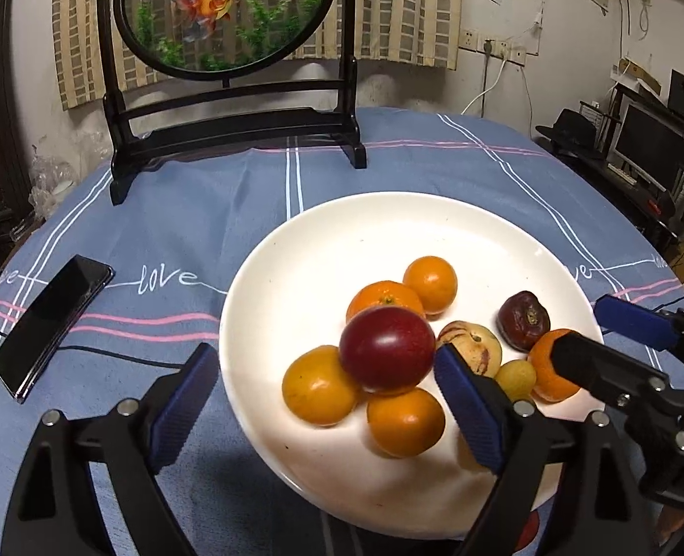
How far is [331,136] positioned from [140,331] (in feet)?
1.36

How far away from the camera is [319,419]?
128mm

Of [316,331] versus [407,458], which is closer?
[407,458]

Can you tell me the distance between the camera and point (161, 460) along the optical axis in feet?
0.19

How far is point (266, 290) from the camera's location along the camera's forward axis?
0.19 meters

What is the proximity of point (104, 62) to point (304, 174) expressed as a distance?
0.34 meters

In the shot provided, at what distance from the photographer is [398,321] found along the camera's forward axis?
0.12 meters

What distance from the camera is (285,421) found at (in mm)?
138

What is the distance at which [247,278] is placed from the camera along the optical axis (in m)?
0.19

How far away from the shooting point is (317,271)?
0.22 metres

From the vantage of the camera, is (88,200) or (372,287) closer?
(372,287)

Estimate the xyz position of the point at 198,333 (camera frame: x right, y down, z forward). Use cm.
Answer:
(-9.1, 3.6, 17.6)

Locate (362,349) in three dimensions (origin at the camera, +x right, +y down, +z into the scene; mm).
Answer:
(9, 29, 121)

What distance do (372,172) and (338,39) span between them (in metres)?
0.69

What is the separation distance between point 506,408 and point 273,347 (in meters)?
0.14

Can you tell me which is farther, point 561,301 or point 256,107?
point 256,107

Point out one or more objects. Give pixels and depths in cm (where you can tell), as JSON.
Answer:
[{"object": "red plum", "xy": [387, 350], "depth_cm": 11.8}, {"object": "black stand", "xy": [226, 98]}, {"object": "black phone", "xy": [49, 325]}, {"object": "white plate", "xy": [374, 226], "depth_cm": 25.1}]

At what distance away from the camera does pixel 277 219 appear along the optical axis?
280 millimetres
